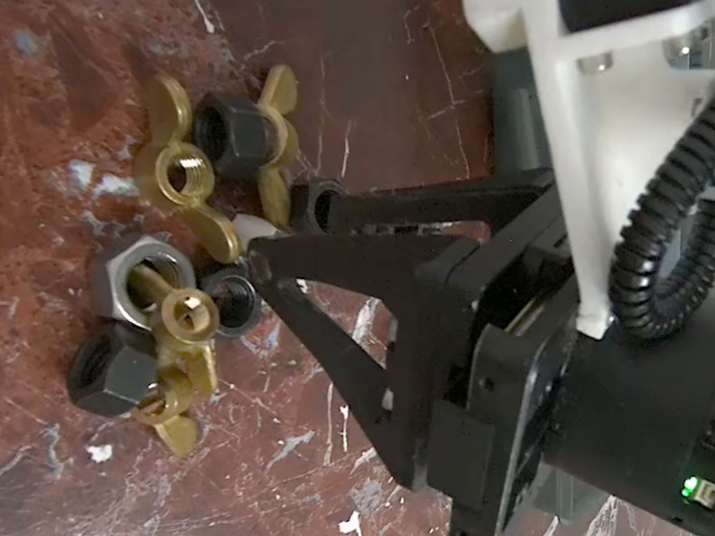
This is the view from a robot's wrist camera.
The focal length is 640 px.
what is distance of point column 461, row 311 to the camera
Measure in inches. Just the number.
5.6
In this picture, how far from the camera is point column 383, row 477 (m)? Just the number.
0.282
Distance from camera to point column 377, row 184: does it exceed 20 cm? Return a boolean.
True
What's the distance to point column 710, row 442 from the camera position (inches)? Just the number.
5.0
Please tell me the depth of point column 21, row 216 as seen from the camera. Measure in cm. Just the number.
19.3
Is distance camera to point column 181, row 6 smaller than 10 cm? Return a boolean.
False
